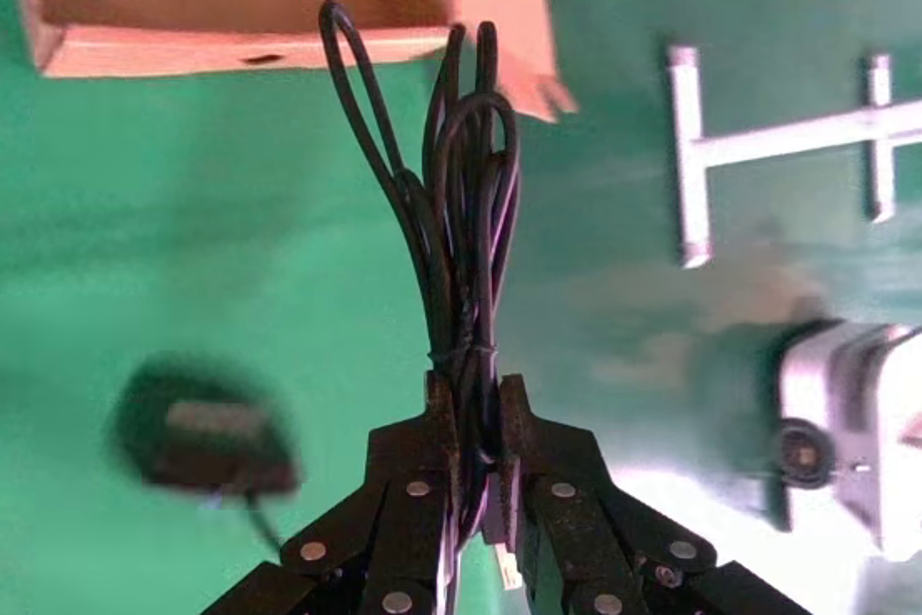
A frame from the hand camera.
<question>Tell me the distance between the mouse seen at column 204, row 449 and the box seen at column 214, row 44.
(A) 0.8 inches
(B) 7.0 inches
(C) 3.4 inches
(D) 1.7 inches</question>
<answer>B</answer>
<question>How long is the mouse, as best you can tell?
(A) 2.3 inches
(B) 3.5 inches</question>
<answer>B</answer>
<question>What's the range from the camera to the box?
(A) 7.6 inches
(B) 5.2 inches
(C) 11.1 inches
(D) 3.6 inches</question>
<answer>C</answer>
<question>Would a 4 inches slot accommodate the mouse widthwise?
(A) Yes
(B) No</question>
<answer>A</answer>
